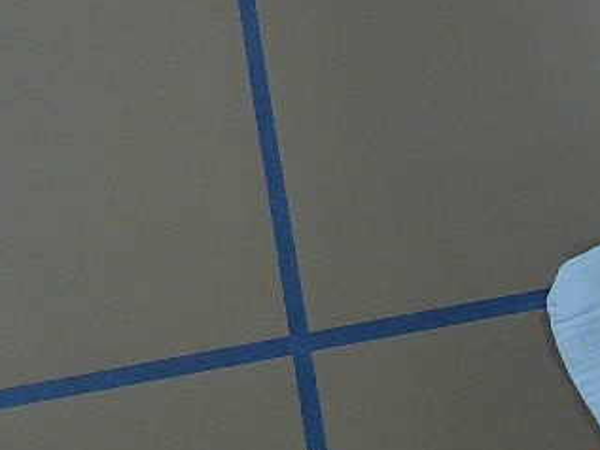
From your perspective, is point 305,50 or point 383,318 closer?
point 383,318

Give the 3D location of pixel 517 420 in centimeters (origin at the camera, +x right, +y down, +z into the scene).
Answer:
(11.0, 9.9, 44.3)

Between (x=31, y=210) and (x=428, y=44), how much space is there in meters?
0.246

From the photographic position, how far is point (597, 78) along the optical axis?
19.36 inches

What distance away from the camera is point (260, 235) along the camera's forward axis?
0.486 meters

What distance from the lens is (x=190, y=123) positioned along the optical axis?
51.0 centimetres

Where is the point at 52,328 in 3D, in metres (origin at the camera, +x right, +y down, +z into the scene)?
(-0.132, 0.055, 0.483)

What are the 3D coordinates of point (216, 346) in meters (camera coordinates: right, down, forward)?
(-0.044, 0.064, 0.471)

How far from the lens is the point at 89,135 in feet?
1.687

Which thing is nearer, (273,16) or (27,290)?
(27,290)

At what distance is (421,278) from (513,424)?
0.087m

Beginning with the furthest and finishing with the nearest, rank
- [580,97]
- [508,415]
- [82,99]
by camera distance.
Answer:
[82,99], [580,97], [508,415]

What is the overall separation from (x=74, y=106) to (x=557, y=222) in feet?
0.931

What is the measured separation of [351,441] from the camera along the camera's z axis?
1.474 feet

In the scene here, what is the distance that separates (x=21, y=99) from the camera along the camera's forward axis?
20.68 inches

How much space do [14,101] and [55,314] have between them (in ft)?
0.437

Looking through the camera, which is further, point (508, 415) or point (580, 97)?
point (580, 97)

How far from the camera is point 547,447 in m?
0.438

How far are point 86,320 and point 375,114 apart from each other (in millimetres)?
195

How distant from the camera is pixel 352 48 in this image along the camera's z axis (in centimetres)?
51.3

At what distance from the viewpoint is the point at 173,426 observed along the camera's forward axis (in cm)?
46.1

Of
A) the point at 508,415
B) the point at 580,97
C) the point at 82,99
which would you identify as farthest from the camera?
the point at 82,99

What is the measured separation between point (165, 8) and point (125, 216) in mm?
133
